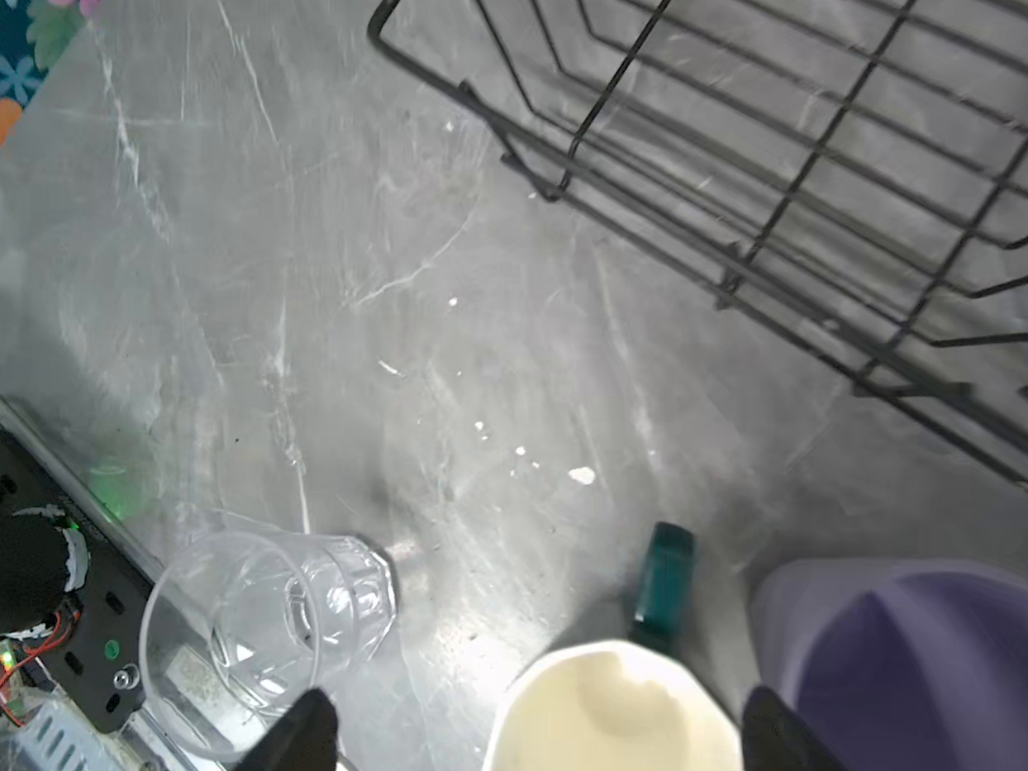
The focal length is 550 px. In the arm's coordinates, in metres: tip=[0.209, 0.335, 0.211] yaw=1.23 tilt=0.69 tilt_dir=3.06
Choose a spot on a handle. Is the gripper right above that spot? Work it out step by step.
Handle: at (668, 562)
Spot straight below the gripper: (604, 588)
Gap right in the picture ≈ 0.028 m
Gap up in the picture ≈ 0.020 m
Picture right, in the arm's axes = (cos(yaw), sin(yaw)) = (cos(1.23), sin(1.23)) = (0.334, 0.942)
Picture up, in the arm's axes = (-sin(yaw), cos(yaw)) = (-0.942, 0.334)
Move = gap right × picture right + gap up × picture up = 0.028 × (0.334, 0.942) + 0.020 × (-0.942, 0.334) = (-0.009, 0.033) m
Goal = tip + move = (0.209, 0.335) + (-0.009, 0.033) = (0.200, 0.368) m
Distance to move = √((-0.009)² + 0.033²) = 0.034 m
Lined up (within 0.02 m)? 0.034 ≥ 0.02, so no
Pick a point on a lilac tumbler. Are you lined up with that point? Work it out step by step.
Lilac tumbler: at (954, 686)
Spot straight below the gripper: (604, 588)
Gap right in the picture ≈ 0.128 m
Gap up in the picture ≈ -0.023 m
Picture right, in the arm's axes = (cos(yaw), sin(yaw)) = (cos(1.23), sin(1.23)) = (0.334, 0.942)
Picture up, in the arm's axes = (-sin(yaw), cos(yaw)) = (-0.942, 0.334)
Move = gap right × picture right + gap up × picture up = 0.128 × (0.334, 0.942) + (-0.023) × (-0.942, 0.334) = (0.064, 0.113) m
Goal = tip + move = (0.209, 0.335) + (0.064, 0.113) = (0.273, 0.448) m
Distance to move = √(0.064² + 0.113²) = 0.130 m
Lined up (within 0.02 m)? 0.130 ≥ 0.02, so no
